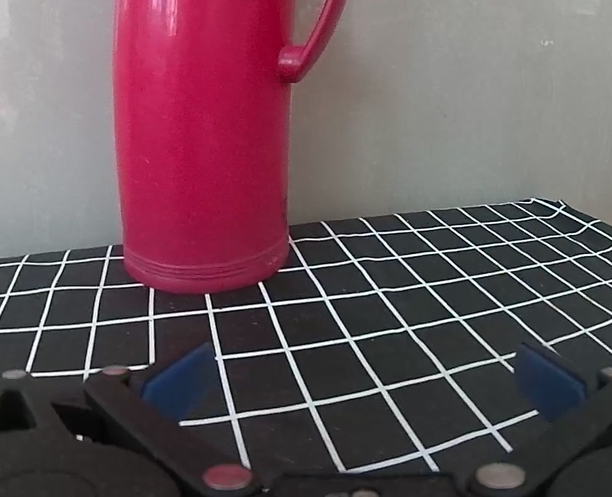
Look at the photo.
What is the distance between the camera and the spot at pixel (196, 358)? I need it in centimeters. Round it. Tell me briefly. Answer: That's 12 centimeters.
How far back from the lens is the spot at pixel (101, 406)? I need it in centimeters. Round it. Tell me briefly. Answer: I'd estimate 7 centimeters.
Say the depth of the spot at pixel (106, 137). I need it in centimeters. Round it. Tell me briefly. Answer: Maybe 37 centimeters.
